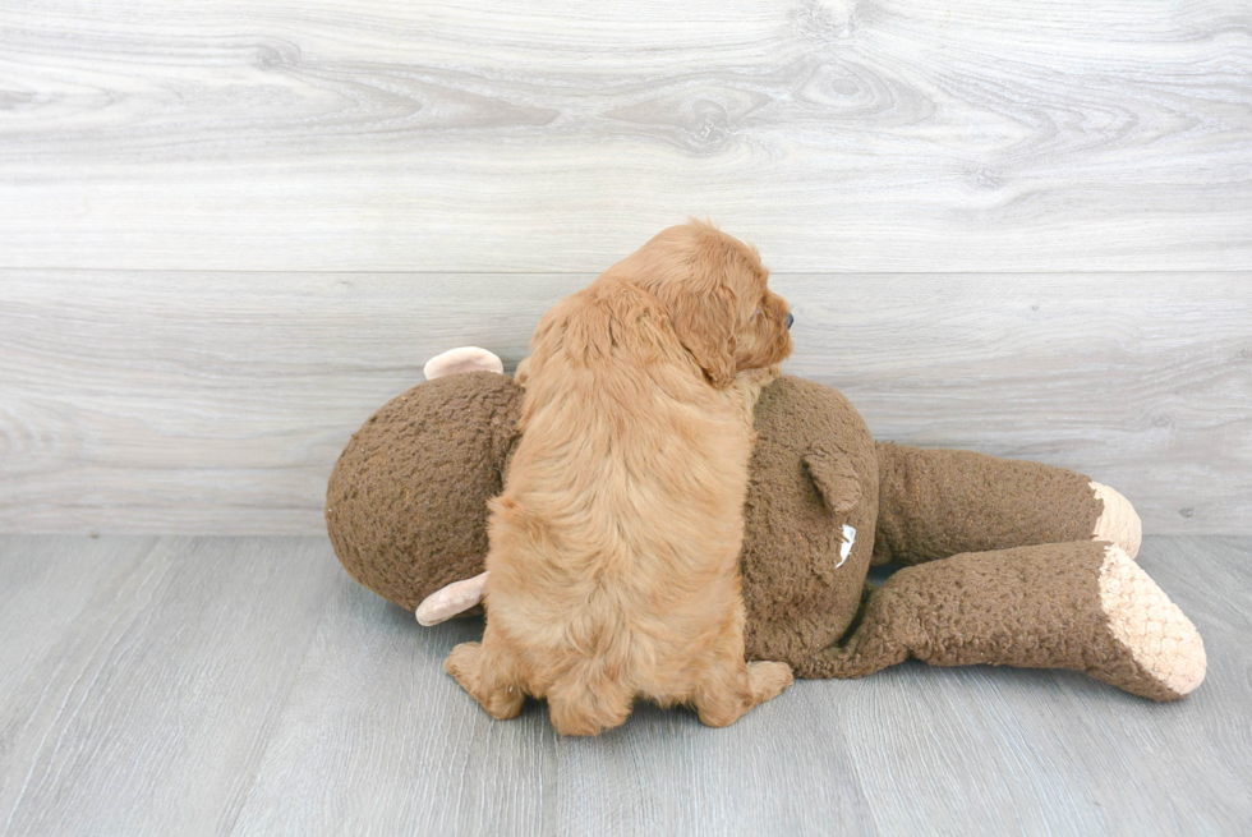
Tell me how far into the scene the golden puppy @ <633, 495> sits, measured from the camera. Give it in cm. 57
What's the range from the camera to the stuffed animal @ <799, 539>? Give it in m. 0.65
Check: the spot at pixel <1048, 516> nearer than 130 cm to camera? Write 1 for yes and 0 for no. 1
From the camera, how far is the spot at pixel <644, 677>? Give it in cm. 58
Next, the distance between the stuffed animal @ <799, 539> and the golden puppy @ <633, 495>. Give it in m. 0.13
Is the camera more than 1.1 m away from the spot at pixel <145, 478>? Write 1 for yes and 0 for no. 0
